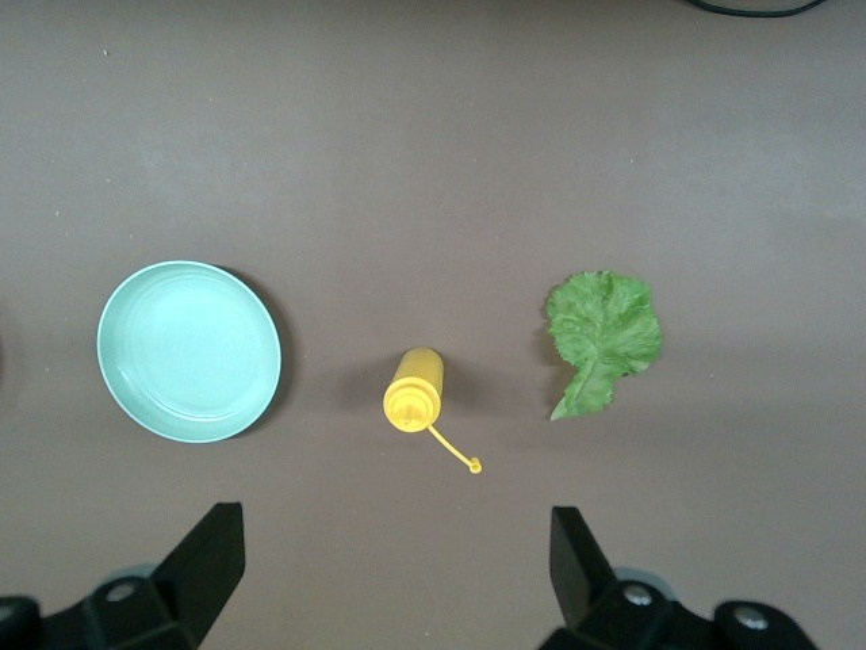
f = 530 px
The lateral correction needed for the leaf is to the right.
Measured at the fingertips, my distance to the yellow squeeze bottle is twenty-six centimetres.
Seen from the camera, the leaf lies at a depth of fifty-five centimetres.
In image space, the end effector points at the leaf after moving up.
